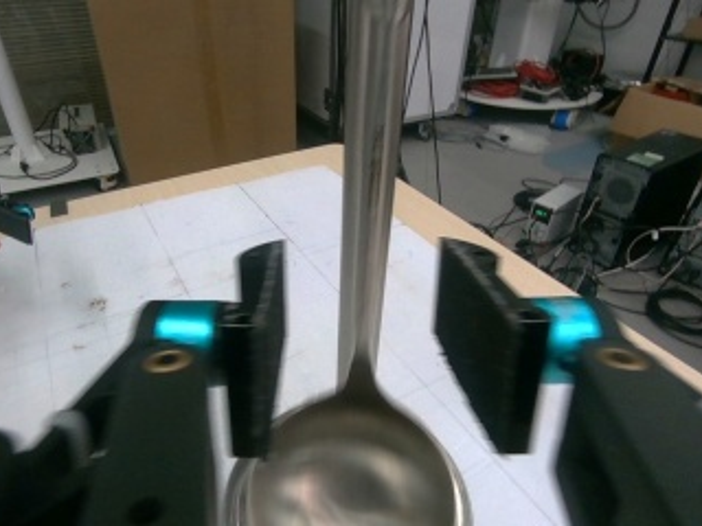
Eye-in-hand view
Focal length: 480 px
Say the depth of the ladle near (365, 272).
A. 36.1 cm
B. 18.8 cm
B. 18.8 cm
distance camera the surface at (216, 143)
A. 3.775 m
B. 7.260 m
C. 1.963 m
C. 1.963 m
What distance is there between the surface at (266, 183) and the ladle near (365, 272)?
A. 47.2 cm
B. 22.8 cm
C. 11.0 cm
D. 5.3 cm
A. 47.2 cm
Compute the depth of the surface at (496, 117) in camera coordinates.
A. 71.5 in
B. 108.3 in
B. 108.3 in
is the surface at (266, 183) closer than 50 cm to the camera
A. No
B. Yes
A. No
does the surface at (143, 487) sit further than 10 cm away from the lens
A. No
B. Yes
A. No
